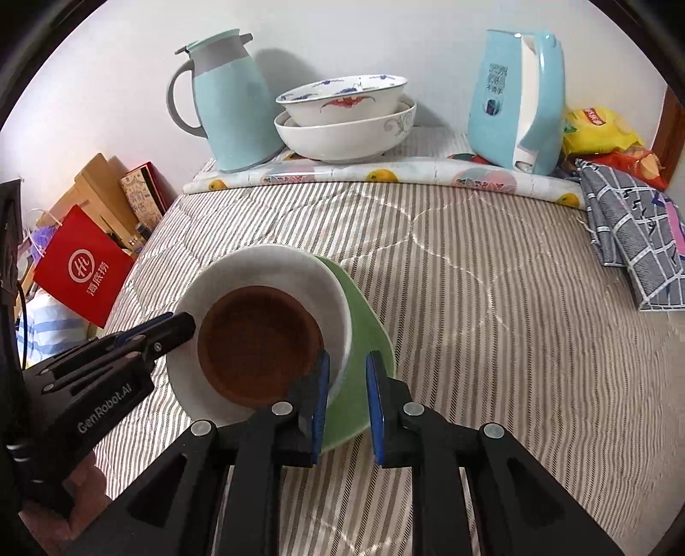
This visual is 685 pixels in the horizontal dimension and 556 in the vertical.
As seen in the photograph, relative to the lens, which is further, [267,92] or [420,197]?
[267,92]

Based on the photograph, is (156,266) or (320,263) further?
(156,266)

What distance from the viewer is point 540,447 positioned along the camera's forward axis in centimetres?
13.2

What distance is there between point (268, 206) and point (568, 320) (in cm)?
35.8

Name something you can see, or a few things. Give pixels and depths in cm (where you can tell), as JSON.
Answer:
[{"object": "small brown bowl", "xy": [257, 338], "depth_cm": 14.8}, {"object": "red bag", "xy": [81, 274]}, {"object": "green plate", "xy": [368, 317], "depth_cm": 16.5}, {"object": "checked cloth", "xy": [634, 240]}, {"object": "white bowl", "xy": [266, 265], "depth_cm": 16.2}]

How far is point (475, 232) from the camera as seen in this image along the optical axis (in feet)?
0.79

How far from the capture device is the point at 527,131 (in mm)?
197

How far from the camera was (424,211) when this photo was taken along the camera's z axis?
0.27 meters

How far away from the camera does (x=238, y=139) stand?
12.91 inches

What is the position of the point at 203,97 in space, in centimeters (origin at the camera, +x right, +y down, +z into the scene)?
(-21.1, -28.3, 26.1)

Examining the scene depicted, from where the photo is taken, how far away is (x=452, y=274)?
221 millimetres

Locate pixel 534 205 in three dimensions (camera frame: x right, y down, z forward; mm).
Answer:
(229, -105, 251)

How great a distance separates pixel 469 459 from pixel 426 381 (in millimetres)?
124

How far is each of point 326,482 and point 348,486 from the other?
0.02m

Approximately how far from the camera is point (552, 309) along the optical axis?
0.609ft

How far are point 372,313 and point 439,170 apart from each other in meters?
0.20

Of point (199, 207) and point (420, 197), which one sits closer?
point (420, 197)

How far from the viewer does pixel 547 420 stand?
0.14m
